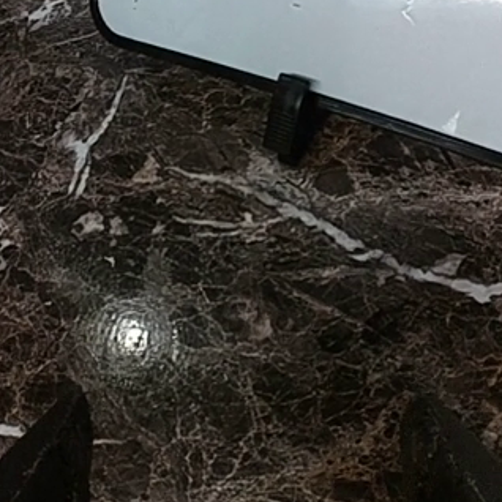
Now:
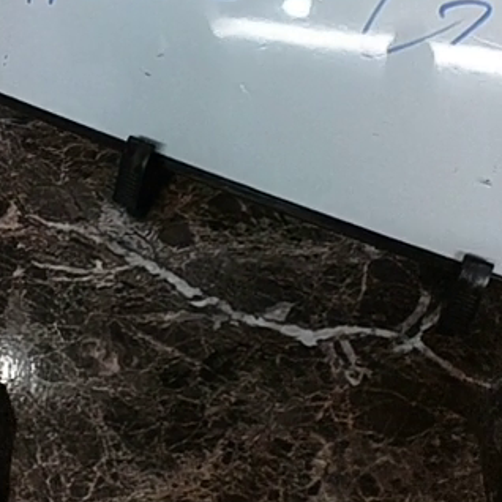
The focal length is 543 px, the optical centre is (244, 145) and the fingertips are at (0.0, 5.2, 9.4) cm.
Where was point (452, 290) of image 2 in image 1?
out of view
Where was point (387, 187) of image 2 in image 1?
out of view
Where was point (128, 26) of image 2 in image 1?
out of view
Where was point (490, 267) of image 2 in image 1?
out of view
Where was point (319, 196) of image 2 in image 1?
[490, 132]
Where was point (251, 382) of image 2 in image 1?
[419, 345]
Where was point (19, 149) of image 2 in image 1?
[155, 98]
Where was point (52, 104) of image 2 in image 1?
[189, 46]
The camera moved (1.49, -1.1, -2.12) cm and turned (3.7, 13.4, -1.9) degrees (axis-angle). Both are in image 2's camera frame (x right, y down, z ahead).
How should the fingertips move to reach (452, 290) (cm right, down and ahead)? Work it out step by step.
In image 1: out of view, so can't triangulate
Depth by eye ≈ 19.8 cm
Right of the camera ≈ 8.2 cm
Down from the camera ≈ 5.7 cm
From the fingertips = (right, down, depth) - fingertips = (8.2, 5.7, 19.8) - (0.0, 5.2, 9.4) = (8.2, 0.5, 10.4) cm
Would the fingertips close on that exact spot? no
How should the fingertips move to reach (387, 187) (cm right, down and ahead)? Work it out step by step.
In image 1: out of view, so can't triangulate
Depth by eye ≈ 20.9 cm
Right of the camera ≈ 5.7 cm
Down from the camera ≈ 1.6 cm
From the fingertips = (right, down, depth) - fingertips = (5.7, 1.6, 20.9) - (0.0, 5.2, 9.4) = (5.7, -3.6, 11.5) cm
Would the fingertips close on that exact spot? no
